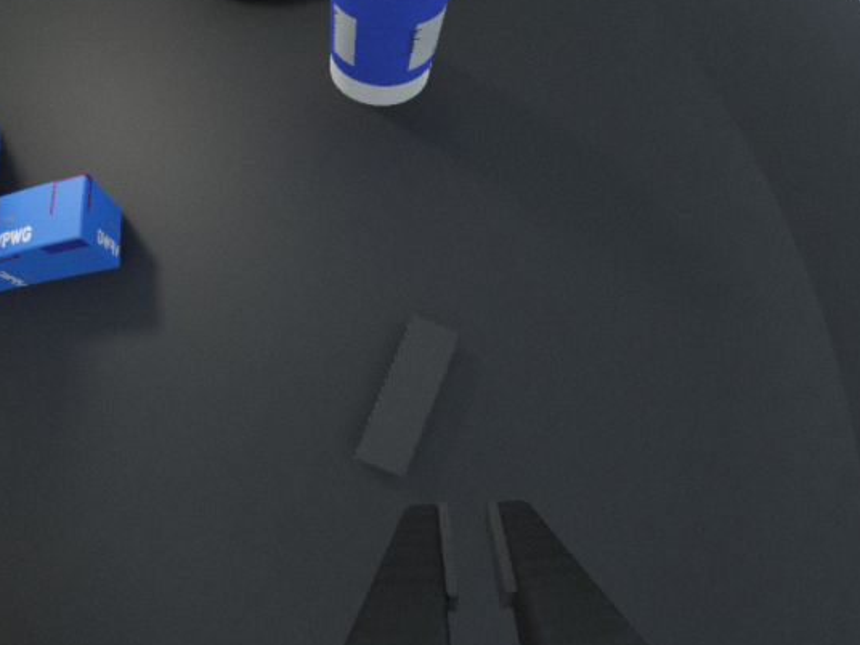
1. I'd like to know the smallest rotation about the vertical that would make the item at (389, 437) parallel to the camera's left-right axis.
69 deg
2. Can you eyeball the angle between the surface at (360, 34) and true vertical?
0 deg
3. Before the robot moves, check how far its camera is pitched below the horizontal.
75 deg
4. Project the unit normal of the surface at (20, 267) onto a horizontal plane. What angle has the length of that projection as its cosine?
0 deg
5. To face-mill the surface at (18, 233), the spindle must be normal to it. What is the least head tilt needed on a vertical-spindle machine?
0 deg
